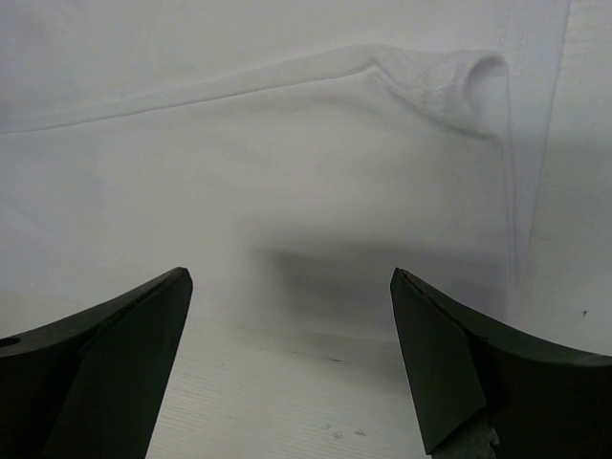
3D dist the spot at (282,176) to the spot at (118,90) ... 10.3 cm
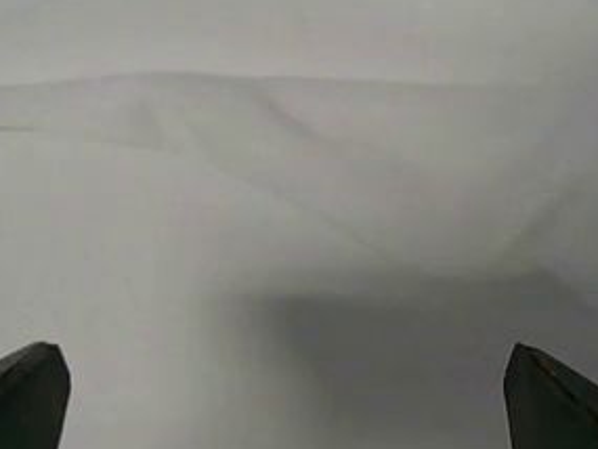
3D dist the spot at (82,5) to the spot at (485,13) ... 9.8 cm
